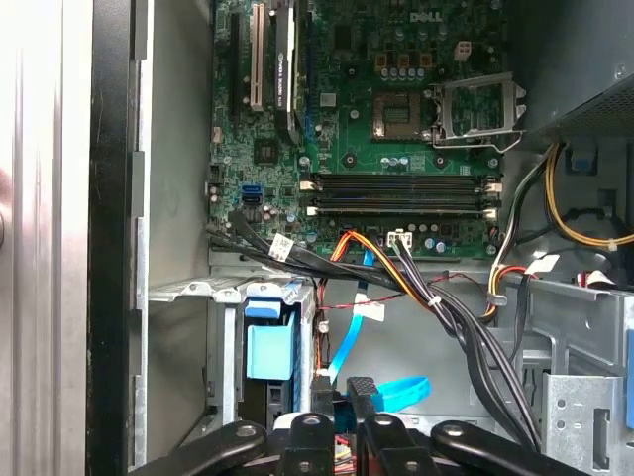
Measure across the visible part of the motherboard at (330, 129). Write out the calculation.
Physical size ~ 24.2 cm
Edge pixels: (213, 129), (513, 129)
Size in the image = 513 - 213 = 300 px
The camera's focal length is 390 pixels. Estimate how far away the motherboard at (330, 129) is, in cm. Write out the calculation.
Distance from the camera = focal length * physical size / size in the image = 390 * 24.2 / 300 = 31.5 cm
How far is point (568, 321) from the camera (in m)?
0.223
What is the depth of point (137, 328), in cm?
18.8
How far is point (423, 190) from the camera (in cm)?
32.1
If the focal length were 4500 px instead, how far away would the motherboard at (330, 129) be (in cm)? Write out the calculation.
Distance from the camera = focal length * physical size / size in the image = 4500 * 24.2 / 300 = 363.0 cm
